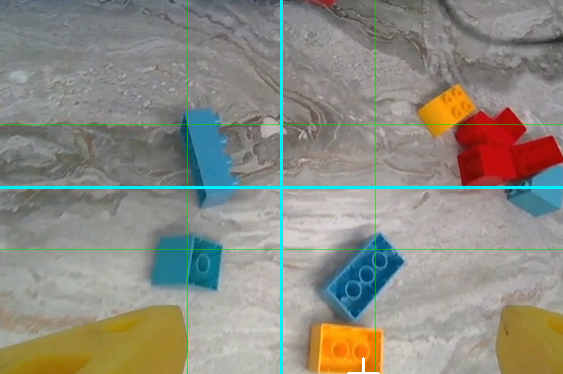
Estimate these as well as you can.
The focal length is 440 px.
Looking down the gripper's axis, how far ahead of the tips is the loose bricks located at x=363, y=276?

199 millimetres

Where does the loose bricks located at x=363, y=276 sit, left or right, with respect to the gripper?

Right

